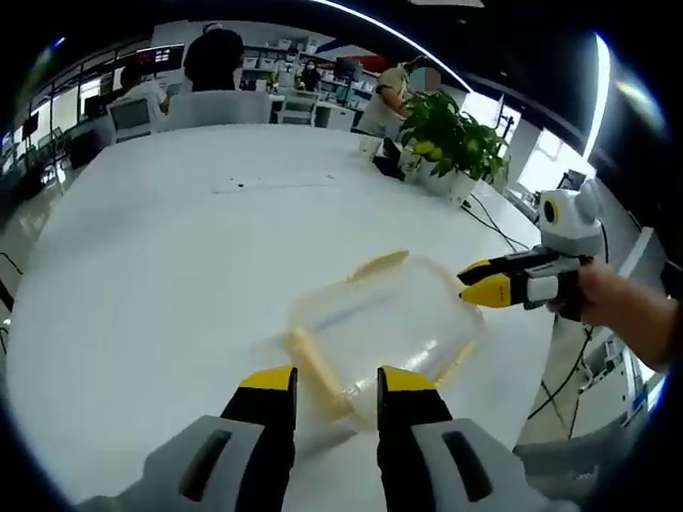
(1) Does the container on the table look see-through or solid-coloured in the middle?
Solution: See-through
(2) Any idea how far the point at (160, 266) is from the point at (181, 397)? (Unit: millimeters)
Solution: 157 mm
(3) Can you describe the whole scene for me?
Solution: A large white table fills most of the view, with a clear plastic container with yellowish edges on it and leafy potted greenery near the far side. Gripper jaws with yellow tips reach in from the bottom, and a hand on the right holds another gripper with yellow tips. Several people are in the office-like room behind the table, with shelves and bright strip lights.
(4) How far does the point at (352, 347) lie from the point of view of this shot? (Unit: millimeters)
Solution: 215 mm
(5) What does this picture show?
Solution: It shows a wide-angle view of two yellow-tipped grippers by a clear plastic container on a white table in a busy office-like room.
(6) Is the point at (202, 242) nearer the camera than the point at (160, 266), or is it the reverse?
Solution: the point at (160, 266)
